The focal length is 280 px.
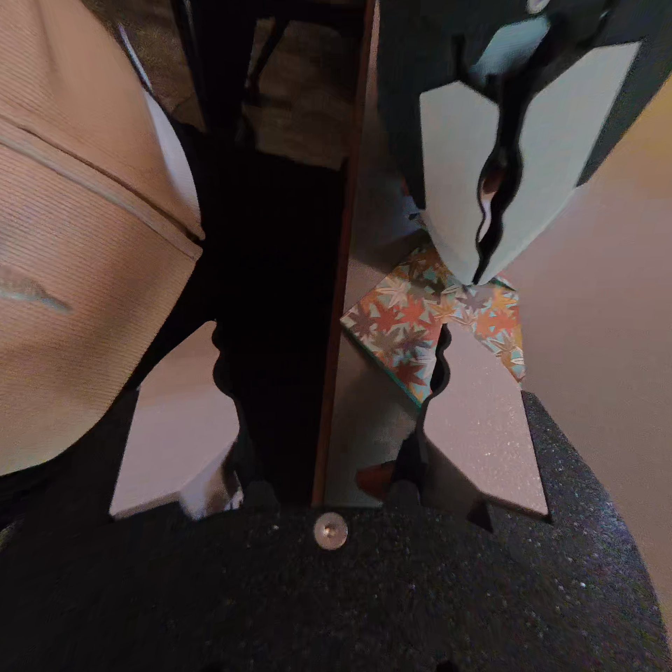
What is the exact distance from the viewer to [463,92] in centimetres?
9.4

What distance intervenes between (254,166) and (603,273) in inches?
9.69

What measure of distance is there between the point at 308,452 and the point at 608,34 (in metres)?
0.191

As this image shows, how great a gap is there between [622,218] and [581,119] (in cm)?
15.6

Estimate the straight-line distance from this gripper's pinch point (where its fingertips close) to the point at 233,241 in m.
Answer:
0.084

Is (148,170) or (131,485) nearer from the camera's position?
(131,485)

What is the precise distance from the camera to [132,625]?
4.0cm

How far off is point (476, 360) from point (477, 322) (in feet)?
0.241

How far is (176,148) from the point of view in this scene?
0.502 ft

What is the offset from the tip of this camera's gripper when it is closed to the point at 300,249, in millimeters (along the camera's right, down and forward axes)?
(-20, -45, 29)

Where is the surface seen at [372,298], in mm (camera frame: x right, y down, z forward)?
(20, -20, 150)

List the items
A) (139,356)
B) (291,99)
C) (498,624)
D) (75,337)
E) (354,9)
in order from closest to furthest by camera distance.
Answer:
(498,624) < (75,337) < (139,356) < (354,9) < (291,99)

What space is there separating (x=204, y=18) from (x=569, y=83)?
315mm

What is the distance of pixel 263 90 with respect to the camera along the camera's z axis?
36.04 inches

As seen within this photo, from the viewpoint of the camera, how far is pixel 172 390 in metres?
0.083

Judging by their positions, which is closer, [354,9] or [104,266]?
[104,266]

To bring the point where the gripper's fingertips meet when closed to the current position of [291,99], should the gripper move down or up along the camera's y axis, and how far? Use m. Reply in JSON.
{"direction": "up", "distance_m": 0.775}

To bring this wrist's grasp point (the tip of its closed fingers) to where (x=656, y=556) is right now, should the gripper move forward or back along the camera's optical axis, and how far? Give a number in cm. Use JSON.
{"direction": "forward", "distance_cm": 2.1}

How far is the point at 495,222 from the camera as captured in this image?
0.125m

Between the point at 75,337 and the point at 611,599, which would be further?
the point at 75,337

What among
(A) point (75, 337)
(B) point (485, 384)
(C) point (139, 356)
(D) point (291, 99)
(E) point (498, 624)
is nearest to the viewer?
(E) point (498, 624)

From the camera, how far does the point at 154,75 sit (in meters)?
0.879

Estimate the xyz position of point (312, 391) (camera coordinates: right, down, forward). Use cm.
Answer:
(-1.4, 3.2, 16.1)

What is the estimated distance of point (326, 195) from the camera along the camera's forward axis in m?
0.185

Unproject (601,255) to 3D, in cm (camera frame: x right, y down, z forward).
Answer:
(17.8, -5.4, 18.9)

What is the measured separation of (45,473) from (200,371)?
0.146m

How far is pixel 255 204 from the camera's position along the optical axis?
0.182 meters
